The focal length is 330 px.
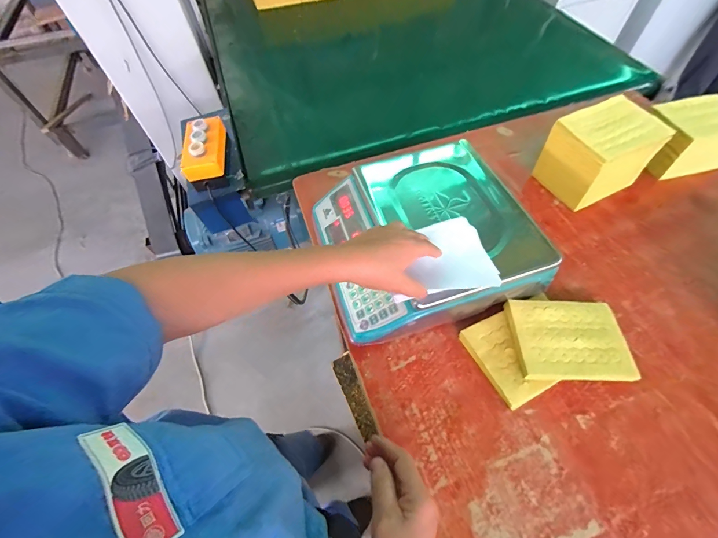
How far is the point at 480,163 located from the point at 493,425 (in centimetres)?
40.9

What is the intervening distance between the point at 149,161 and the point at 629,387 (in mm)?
1586

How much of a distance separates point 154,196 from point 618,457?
1.631 meters

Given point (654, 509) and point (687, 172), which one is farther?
point (687, 172)

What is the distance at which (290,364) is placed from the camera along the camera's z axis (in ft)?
4.681

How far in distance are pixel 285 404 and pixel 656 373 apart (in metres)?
1.237

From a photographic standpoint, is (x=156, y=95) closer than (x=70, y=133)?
Yes

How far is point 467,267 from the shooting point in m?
0.460

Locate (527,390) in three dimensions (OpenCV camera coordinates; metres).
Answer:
(0.235, 0.169, 0.463)

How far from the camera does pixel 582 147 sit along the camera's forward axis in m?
0.589

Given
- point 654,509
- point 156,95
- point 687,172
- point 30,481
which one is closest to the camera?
point 30,481

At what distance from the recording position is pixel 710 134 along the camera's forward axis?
24.22 inches

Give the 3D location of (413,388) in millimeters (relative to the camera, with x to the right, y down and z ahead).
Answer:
(80, 174, 483)

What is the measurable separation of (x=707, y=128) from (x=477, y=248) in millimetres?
547

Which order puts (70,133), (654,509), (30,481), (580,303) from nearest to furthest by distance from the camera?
(30,481) → (654,509) → (580,303) → (70,133)

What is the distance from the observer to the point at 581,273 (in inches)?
22.51

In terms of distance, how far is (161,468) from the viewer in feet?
0.635

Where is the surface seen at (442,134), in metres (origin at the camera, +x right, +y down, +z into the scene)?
(0.200, -0.322, 0.792)

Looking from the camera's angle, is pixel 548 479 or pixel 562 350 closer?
pixel 548 479

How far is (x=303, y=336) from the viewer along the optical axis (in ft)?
4.748

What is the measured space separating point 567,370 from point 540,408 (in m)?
0.065

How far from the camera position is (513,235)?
50.1 centimetres

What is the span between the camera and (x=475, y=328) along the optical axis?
51.5 cm
